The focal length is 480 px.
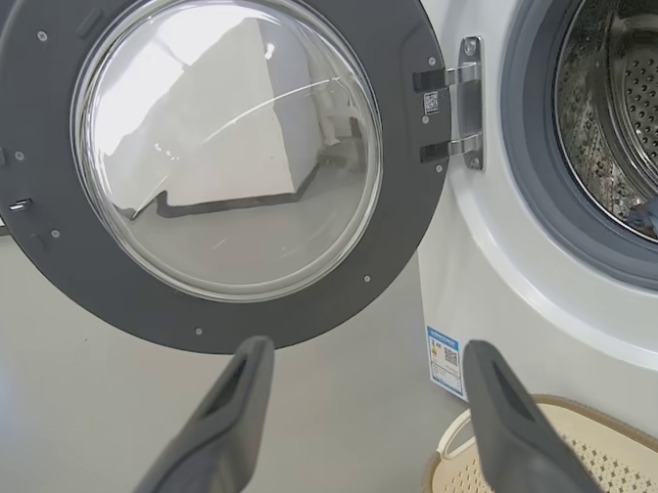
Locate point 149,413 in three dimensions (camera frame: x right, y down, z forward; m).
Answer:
(-0.305, 0.284, 0.823)

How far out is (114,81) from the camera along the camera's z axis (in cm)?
41.1

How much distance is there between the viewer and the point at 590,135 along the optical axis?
25.99 inches

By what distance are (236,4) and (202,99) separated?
0.081 m

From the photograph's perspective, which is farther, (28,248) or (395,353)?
(395,353)

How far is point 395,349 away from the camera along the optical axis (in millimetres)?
875

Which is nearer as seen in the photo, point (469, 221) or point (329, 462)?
point (469, 221)

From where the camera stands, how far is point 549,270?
0.514 meters

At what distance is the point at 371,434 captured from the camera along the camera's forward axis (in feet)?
2.294

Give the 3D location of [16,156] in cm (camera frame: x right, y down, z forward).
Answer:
(-26.8, -7.7, 42.8)

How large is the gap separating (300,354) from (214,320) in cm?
41.6

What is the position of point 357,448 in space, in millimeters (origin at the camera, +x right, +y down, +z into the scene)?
(41, 289, 679)

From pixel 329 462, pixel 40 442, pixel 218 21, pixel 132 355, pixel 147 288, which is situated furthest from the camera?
pixel 132 355

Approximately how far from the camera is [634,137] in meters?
0.676

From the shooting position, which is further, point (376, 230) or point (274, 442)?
point (274, 442)

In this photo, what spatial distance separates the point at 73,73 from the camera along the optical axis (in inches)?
16.25

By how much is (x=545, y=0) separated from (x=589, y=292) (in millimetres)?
280

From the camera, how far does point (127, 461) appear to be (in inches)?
28.44

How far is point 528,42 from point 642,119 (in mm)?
339

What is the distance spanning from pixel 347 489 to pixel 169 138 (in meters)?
0.480

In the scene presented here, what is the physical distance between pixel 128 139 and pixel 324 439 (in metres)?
0.497

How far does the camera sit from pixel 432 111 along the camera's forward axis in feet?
1.621

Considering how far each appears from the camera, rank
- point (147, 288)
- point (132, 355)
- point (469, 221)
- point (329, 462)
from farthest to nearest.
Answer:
point (132, 355) > point (329, 462) > point (469, 221) > point (147, 288)
